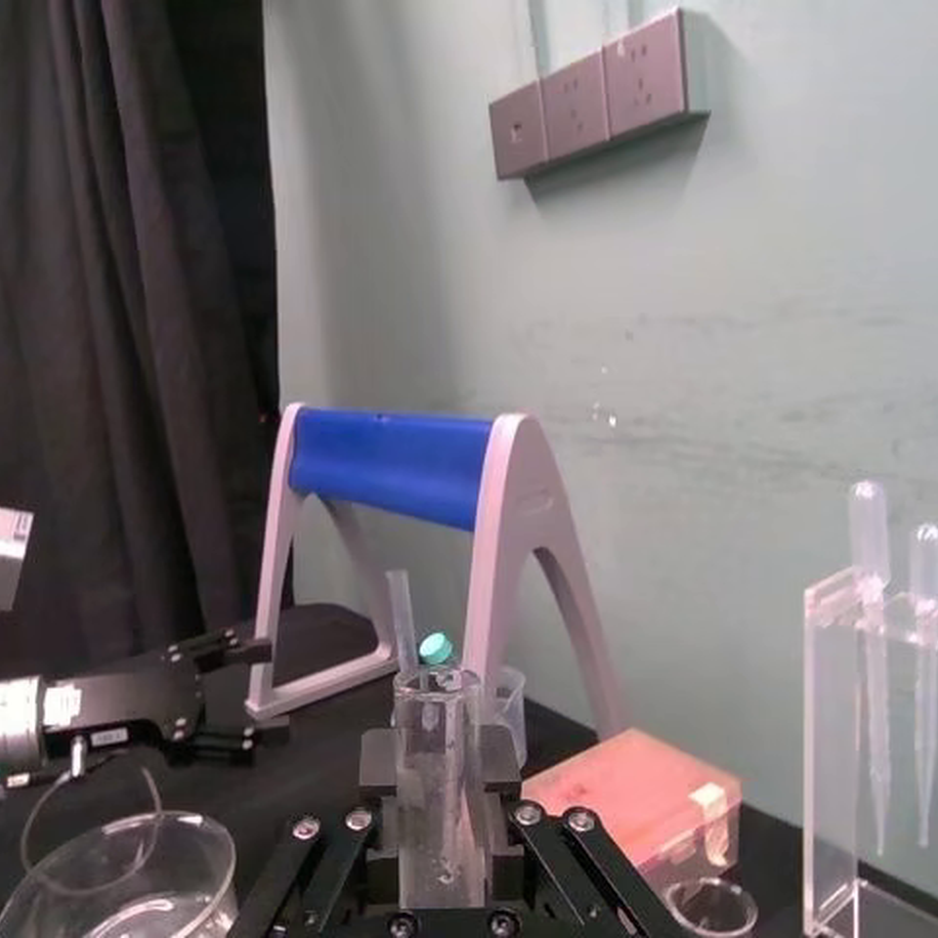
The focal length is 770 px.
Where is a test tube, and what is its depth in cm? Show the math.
Pixel: (442, 851)
Endpoints: (397, 788), (481, 786)
Apparent size = √((481 - 397)² + (788 - 786)²) = 84 px
Physical size ≈ 1.6 cm
Distance = focal length · physical size / apparent size = 770 · 1.6 / 84 = 14.7 cm
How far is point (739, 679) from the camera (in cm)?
80.1
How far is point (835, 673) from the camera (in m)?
0.378
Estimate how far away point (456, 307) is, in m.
1.076
